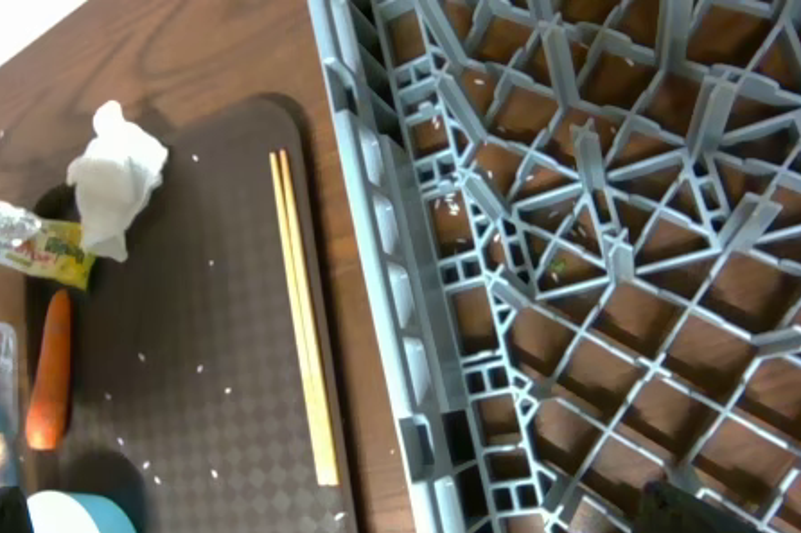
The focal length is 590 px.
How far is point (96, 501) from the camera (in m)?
0.443
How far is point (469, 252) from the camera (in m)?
0.347
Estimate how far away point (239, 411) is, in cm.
42.5
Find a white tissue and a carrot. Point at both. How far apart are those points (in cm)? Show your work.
White tissue: at (117, 169), depth ≈ 47.4 cm
Carrot: at (45, 424), depth ≈ 48.3 cm
Offset across the image ≈ 21.9 cm
Depth offset = 48.3 − 47.4 = 0.9 cm
Total distance = √(offset across the image² + depth offset²) = √(21.9² + 0.9²) = 21.9 cm
